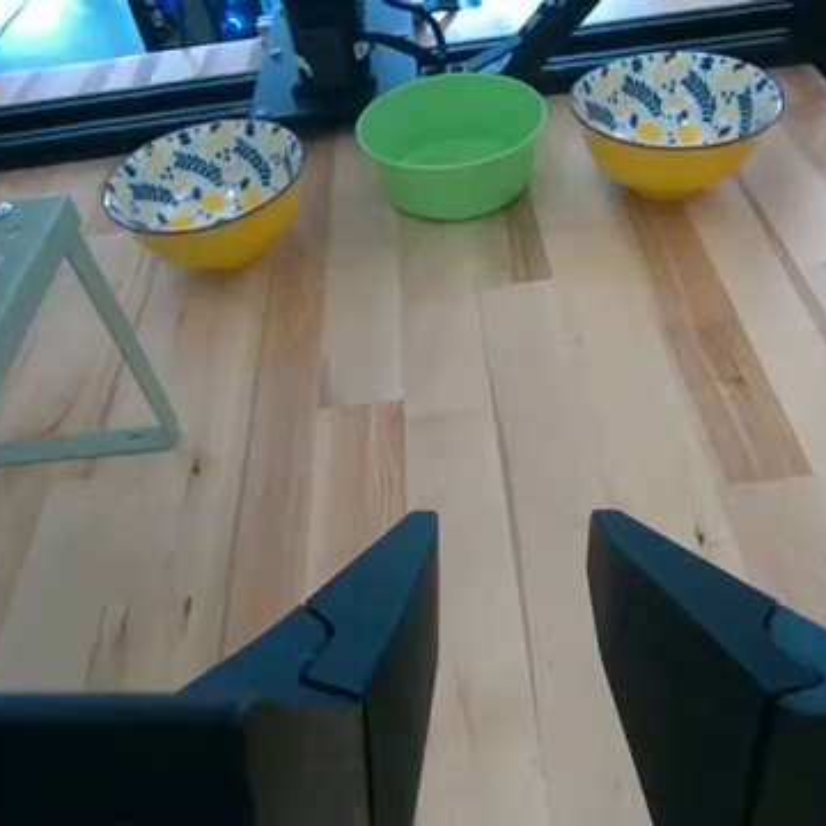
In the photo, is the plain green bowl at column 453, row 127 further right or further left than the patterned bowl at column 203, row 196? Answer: right
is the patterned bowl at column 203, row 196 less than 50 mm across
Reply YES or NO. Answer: NO
